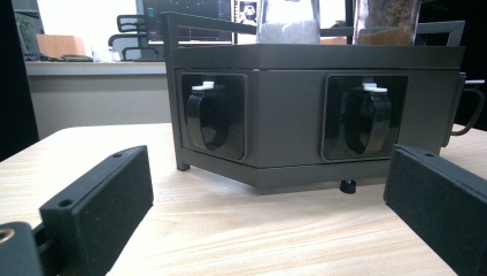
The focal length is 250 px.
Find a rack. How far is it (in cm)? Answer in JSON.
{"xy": [287, 115], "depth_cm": 17.9}
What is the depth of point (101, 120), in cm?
152.2
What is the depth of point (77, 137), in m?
0.36
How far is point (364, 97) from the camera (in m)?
0.18
